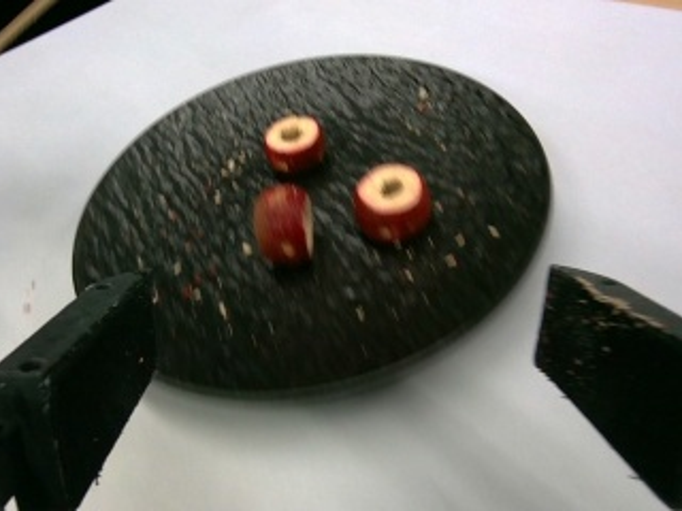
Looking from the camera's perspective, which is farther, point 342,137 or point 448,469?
point 342,137

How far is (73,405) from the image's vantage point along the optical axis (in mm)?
58

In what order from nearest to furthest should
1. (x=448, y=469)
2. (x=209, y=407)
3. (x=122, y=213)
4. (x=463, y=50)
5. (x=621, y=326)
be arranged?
1. (x=621, y=326)
2. (x=448, y=469)
3. (x=209, y=407)
4. (x=122, y=213)
5. (x=463, y=50)

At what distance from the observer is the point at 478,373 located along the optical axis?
164 millimetres

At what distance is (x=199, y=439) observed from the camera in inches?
6.39

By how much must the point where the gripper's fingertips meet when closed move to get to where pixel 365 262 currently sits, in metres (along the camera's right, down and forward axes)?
(0.007, -0.003, 0.075)

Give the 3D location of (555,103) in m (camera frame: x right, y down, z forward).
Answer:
(0.113, -0.081, 0.251)

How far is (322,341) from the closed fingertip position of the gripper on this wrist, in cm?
5.4

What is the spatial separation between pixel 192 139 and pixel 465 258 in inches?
6.46

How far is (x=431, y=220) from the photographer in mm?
194

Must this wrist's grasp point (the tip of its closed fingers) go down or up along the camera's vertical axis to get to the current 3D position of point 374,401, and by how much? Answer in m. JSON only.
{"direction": "down", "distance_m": 0.045}

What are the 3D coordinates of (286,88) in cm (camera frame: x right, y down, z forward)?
(-3.2, -9.7, 26.6)

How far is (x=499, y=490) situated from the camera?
140mm

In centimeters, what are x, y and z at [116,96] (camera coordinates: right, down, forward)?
(-16.8, -11.9, 33.5)

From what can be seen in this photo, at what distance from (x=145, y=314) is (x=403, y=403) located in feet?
0.35

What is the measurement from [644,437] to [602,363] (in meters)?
0.01

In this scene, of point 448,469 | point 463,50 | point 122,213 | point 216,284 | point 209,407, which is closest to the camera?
point 448,469

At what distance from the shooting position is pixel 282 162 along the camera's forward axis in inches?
8.74

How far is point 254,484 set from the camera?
0.493ft

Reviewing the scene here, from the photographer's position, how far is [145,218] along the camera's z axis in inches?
8.62

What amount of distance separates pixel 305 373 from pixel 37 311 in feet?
0.48

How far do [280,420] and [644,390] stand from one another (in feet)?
0.39

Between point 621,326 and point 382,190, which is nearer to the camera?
point 621,326

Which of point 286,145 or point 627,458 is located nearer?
point 627,458

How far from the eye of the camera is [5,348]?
20.1cm

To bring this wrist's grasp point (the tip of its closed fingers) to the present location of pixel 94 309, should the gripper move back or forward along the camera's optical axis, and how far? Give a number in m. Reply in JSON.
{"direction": "back", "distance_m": 0.044}

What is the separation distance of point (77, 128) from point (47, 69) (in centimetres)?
12.6
